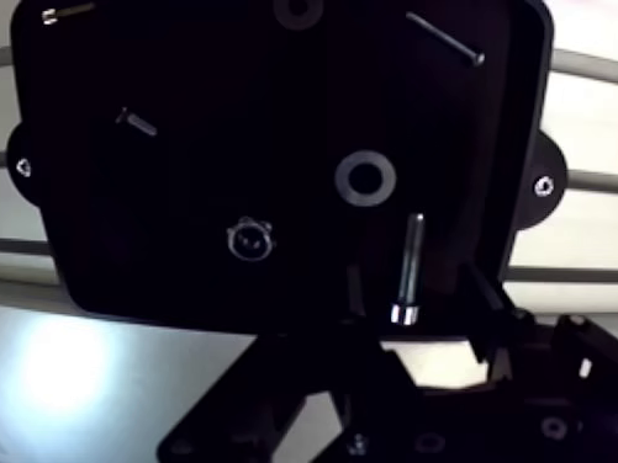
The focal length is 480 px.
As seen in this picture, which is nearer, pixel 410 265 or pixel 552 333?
pixel 552 333

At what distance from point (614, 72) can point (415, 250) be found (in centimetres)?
11.6

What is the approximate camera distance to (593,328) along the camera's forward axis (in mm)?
121

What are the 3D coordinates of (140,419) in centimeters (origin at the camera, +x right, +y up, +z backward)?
(-10.6, -11.7, -26.6)

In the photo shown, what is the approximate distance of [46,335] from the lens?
0.23 m

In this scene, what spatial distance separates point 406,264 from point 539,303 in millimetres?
80

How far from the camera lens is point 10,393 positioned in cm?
27.1

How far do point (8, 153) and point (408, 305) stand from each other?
19.3 cm

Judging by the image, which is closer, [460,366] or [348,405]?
[348,405]

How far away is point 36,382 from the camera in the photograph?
0.26 metres

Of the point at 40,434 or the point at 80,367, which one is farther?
the point at 40,434

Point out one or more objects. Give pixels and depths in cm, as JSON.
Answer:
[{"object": "washer", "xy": [366, 176], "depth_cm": 17.9}, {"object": "long thin screw", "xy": [443, 37], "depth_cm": 15.0}, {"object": "black tray", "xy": [80, 246], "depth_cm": 19.5}]

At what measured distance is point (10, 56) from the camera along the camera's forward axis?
0.17m

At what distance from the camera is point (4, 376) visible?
0.26m

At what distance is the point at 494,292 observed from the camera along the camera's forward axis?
0.15 meters

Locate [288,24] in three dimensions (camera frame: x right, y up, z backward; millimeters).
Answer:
(-8, 72, -154)

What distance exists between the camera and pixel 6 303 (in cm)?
22.6

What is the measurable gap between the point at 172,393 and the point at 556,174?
0.23 metres
